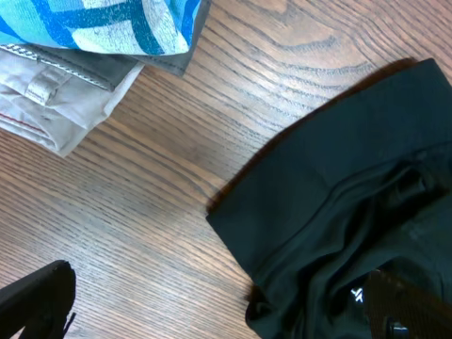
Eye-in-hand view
Determine the left-right offset of the blue striped cloth at pixel (x=100, y=26) from the fingertips. Report lengths in millimetres.
=> left by 45
Quick one: depth of the blue striped cloth at pixel (x=100, y=26)? Report lengths in millimetres.
=> 114
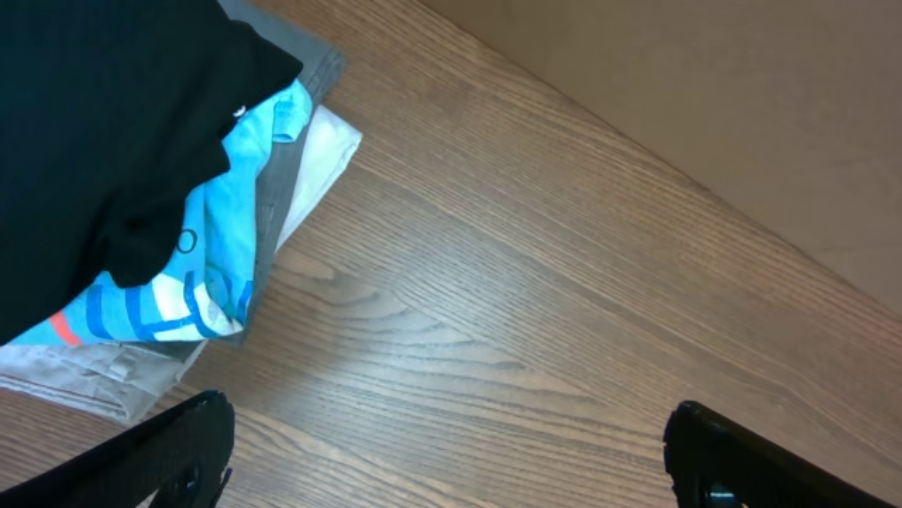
Determine the left-right offset of the black garment at pixel (x=133, y=72) from the fingertips. Report lengths in millimetres.
=> left by 156
Quick one: depth of the black garment at pixel (x=133, y=72)? Report lengths in millimetres.
=> 222
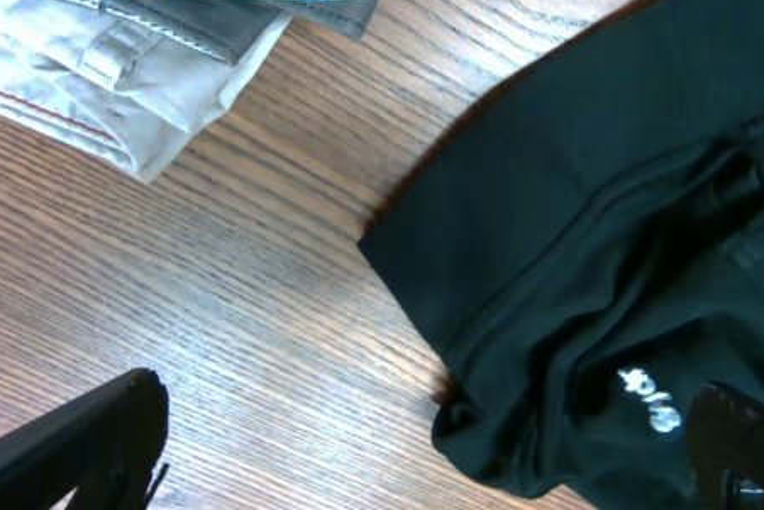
Determine the left-right offset of the dark cloth at pixel (x=668, y=222) from the fingertips. Report lengths in millimetres.
=> right by 92
Quick one: depth of the white logo at pixel (x=641, y=385)? Report lengths in millimetres.
=> 206
